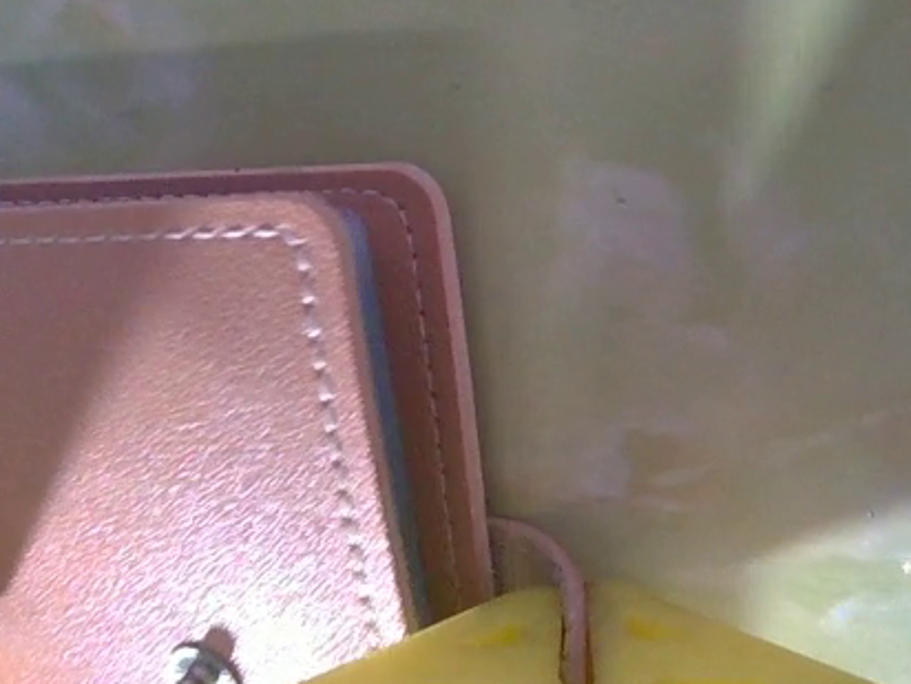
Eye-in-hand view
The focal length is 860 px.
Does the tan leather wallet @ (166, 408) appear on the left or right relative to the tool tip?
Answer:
Left.
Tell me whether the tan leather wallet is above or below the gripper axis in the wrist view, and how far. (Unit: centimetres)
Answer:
2.7 cm up.
